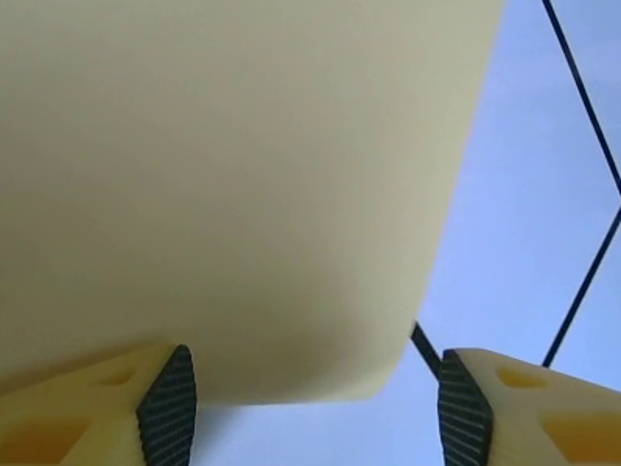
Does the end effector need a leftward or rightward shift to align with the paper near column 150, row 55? left
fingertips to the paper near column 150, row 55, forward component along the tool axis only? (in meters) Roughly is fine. 0.03
